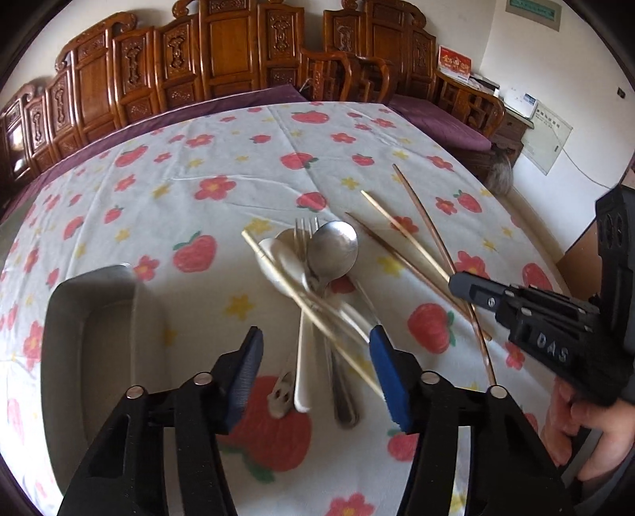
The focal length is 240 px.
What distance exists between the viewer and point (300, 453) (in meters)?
0.137

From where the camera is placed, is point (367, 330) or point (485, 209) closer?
point (367, 330)

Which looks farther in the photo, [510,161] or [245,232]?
[510,161]

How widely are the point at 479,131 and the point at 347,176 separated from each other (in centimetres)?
112.9

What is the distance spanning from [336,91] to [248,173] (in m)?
0.595

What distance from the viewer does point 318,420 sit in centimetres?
15.2

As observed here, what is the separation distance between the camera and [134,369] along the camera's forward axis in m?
0.109

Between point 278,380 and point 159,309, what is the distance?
0.382 feet

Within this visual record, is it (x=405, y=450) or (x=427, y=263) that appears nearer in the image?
(x=405, y=450)

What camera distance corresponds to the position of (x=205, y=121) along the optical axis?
0.417m

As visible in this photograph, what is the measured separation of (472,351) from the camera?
0.616 feet

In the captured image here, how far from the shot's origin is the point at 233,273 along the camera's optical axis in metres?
0.216

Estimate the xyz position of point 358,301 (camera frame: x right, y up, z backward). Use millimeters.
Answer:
(36, -27, -210)

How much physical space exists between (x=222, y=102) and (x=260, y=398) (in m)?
1.055

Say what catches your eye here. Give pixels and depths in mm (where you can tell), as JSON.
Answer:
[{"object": "white spoon", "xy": [301, 357], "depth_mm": 154}, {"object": "pale chopstick", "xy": [286, 278], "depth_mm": 181}, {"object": "grey metal tray", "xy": [64, 318]}, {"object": "fork", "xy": [304, 238], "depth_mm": 206}, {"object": "metal spoon", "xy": [331, 254], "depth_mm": 197}]

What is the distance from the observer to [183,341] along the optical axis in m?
0.175

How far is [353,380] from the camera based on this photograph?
0.563 ft

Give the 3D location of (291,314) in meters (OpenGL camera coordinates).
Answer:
(-0.021, -0.037, -0.199)
